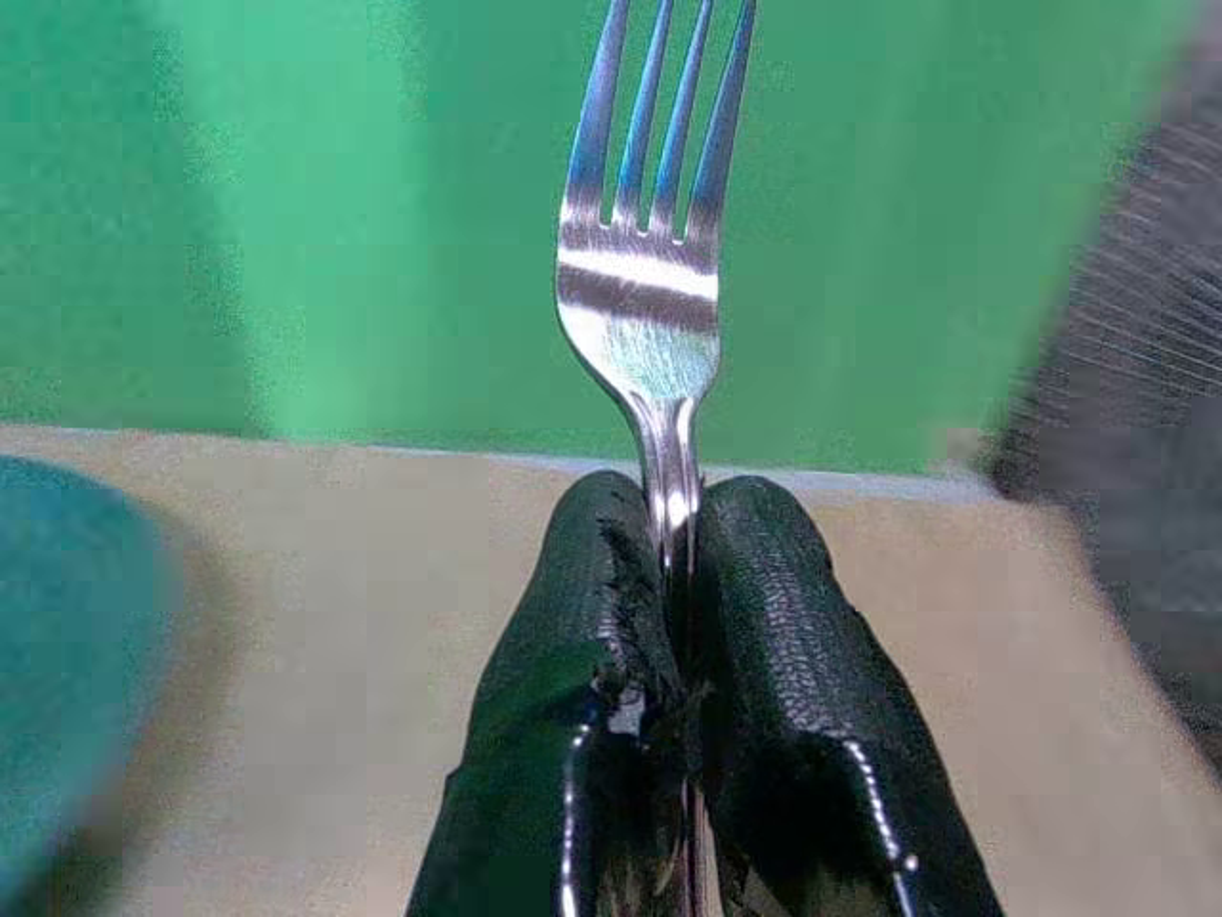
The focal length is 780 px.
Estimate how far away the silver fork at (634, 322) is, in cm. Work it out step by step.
True span: about 2.3 cm
Endpoints: (560, 315), (716, 330)
Span in the image = sqrt((716 - 560)^2 + (330 - 315)^2) = 157 px
Distance from the camera = focal length * true span / span in the image = 780 * 2.3 / 157 = 11.4 cm
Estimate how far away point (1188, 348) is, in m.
0.409
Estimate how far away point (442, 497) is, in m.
0.343
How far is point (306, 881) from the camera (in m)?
0.207
